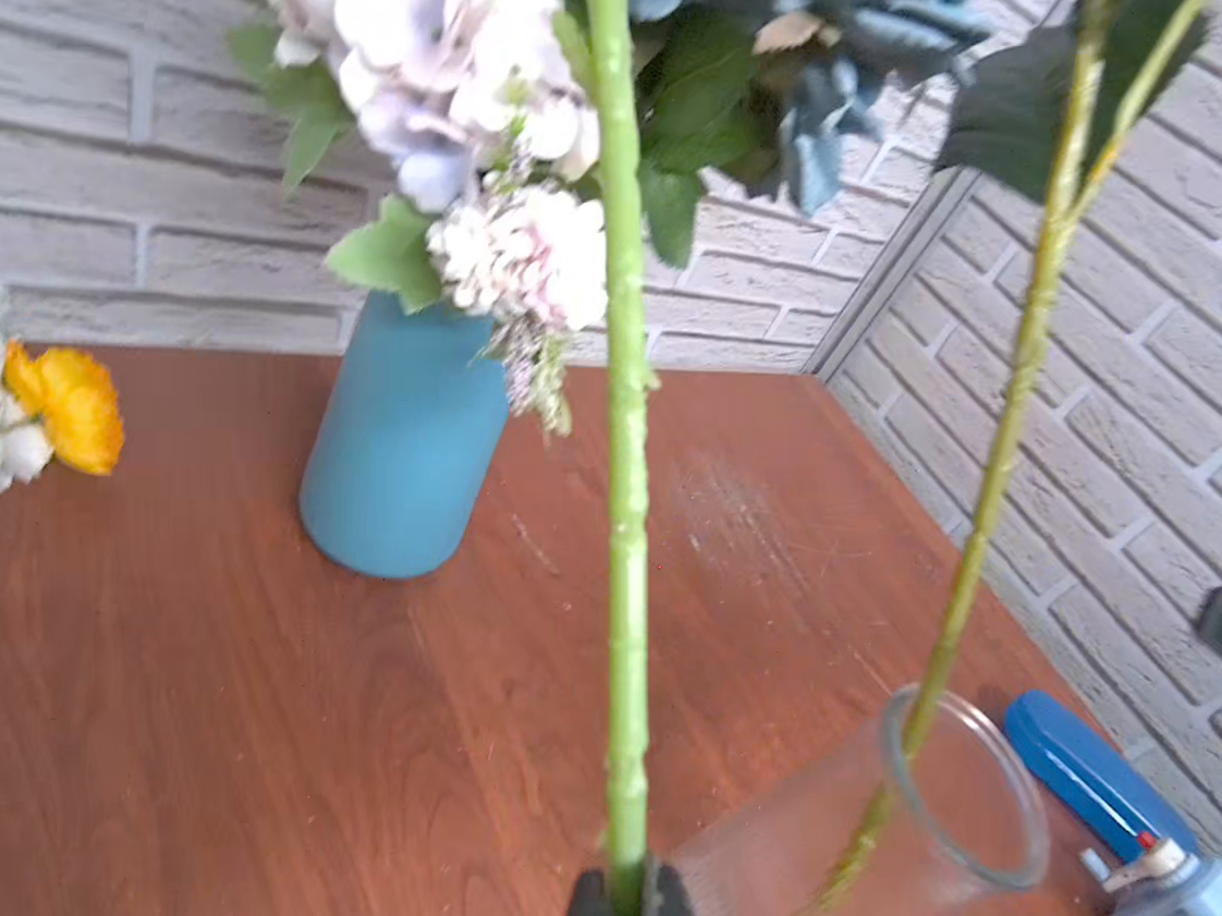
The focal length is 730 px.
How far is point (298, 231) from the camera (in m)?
0.502
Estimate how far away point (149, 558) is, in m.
0.378
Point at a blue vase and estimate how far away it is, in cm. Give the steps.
Position in the image: (413, 425)
Endpoints: (326, 413), (488, 467)
Size in the image = √((488 - 326)² + (467 - 413)²) = 171 px
Actual size ≈ 8.8 cm
Distance from the camera = focal length · actual size / size in the image = 730 · 8.8 / 171 = 37.6 cm
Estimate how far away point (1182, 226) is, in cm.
65.2
